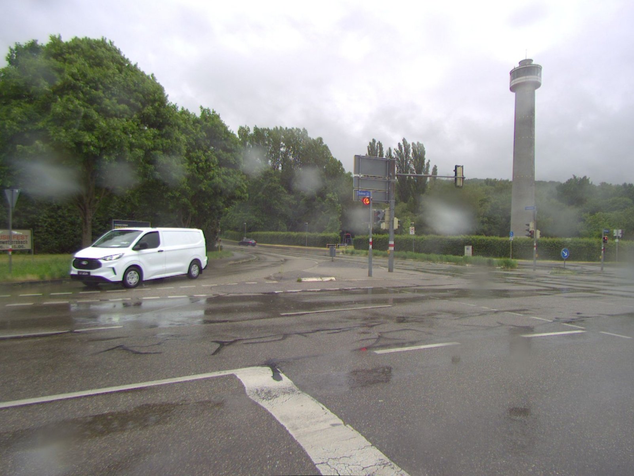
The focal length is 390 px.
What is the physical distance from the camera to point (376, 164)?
21587mm

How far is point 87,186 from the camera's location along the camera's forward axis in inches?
818

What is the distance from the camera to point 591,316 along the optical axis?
8.02m

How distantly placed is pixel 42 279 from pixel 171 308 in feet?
14.5

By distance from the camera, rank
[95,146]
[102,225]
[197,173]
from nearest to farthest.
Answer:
[95,146] < [197,173] < [102,225]

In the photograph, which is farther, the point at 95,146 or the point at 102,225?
the point at 102,225

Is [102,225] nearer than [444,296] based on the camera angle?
No

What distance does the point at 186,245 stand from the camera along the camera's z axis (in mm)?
15074

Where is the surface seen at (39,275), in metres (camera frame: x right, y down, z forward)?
(-9.68, 1.24, 13.67)

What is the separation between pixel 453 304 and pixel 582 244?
46195mm

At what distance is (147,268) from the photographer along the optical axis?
13.2m

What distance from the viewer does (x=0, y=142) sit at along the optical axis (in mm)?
20542

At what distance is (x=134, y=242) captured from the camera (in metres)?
13.2

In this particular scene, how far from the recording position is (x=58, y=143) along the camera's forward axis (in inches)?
689

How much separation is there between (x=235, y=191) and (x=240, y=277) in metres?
16.6

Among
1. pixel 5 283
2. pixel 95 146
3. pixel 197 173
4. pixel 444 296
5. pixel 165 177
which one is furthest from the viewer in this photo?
pixel 197 173

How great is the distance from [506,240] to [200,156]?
38608 millimetres

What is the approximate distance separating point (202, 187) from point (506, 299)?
22.2 meters

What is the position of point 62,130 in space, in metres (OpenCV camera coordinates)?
(-11.29, -4.58, 17.44)

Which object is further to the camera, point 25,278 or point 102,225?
point 102,225

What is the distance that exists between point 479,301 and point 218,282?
8.07 meters

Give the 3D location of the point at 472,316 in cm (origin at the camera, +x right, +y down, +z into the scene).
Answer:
(318, 154, 796)

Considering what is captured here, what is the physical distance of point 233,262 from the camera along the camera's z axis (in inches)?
1000
